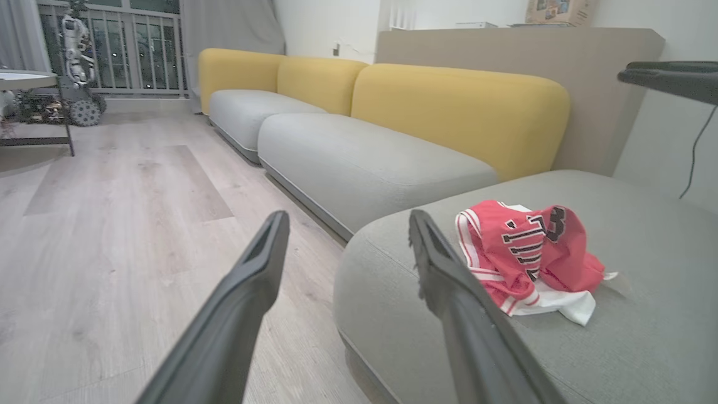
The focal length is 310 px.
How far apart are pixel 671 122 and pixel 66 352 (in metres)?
2.044

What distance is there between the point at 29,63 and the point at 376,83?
2968 millimetres

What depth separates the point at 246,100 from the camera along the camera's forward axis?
1939 millimetres

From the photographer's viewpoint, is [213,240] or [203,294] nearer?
[203,294]

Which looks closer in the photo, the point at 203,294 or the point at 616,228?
the point at 616,228

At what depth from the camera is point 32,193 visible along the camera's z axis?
4.172 ft

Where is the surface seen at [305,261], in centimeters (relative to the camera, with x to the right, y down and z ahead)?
(-18.3, 20.0, 105.2)

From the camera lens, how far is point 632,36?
1001 millimetres

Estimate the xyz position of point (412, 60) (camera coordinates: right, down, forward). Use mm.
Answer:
(324, -871, 1836)

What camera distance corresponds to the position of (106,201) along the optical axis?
1.285 metres

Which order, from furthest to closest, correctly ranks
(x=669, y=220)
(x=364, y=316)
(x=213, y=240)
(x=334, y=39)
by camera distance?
(x=334, y=39)
(x=213, y=240)
(x=669, y=220)
(x=364, y=316)

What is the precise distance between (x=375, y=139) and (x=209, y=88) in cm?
196.8

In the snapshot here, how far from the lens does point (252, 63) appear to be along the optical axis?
2.550 meters

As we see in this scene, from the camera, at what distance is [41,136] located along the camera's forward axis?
78.21 inches

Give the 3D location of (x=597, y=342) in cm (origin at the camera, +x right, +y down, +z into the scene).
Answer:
(29.3, 17.4, 37.8)

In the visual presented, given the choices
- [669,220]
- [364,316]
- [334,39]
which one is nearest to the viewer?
[364,316]

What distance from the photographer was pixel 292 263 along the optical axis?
3.411ft

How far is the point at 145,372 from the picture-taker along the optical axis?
0.639 meters

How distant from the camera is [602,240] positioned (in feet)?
1.962

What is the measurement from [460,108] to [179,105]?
3.040m

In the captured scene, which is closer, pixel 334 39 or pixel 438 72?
pixel 438 72

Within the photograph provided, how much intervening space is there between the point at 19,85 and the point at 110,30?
6.498 feet

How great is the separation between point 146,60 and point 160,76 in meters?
0.201
